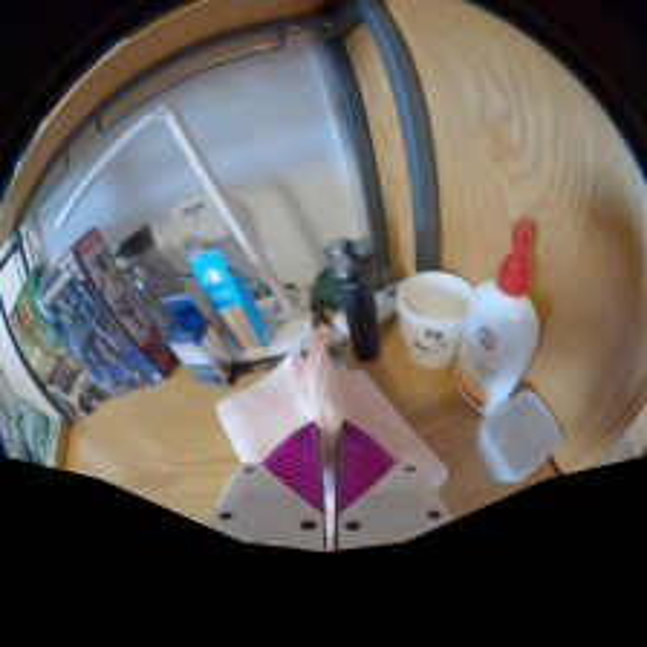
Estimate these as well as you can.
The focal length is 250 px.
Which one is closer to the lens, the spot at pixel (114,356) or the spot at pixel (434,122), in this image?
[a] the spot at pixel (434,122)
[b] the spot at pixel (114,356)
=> [a] the spot at pixel (434,122)
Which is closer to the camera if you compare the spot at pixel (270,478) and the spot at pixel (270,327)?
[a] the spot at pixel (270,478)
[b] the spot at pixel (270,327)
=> [a] the spot at pixel (270,478)
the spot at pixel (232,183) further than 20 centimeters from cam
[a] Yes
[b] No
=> [a] Yes
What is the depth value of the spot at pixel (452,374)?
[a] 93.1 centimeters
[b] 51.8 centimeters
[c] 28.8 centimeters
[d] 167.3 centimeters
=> [c] 28.8 centimeters
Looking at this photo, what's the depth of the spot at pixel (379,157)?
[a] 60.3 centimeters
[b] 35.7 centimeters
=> [b] 35.7 centimeters
